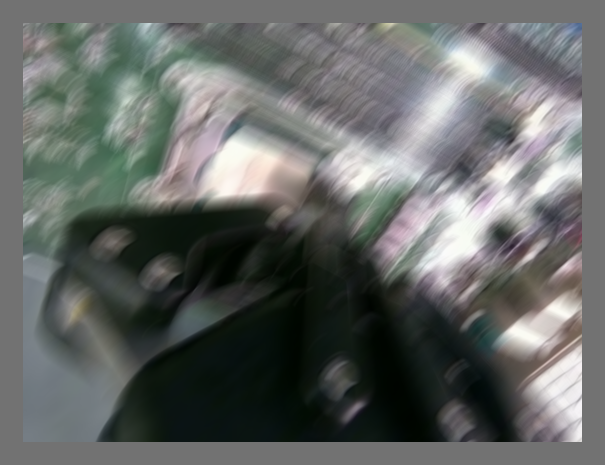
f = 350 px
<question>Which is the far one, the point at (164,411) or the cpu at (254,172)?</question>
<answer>The cpu at (254,172).</answer>
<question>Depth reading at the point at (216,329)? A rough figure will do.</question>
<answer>Roughly 3 inches.</answer>
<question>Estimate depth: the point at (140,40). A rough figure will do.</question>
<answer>Roughly 5 inches.</answer>
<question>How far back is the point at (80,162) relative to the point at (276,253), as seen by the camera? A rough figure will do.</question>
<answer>Roughly 2 inches.</answer>
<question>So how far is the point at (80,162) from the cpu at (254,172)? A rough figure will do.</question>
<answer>Roughly 3 inches.</answer>
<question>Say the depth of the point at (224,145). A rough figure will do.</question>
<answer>Roughly 6 inches.</answer>
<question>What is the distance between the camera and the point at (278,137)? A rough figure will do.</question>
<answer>Roughly 6 inches.</answer>
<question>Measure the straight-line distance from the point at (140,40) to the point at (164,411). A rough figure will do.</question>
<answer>Roughly 5 inches.</answer>
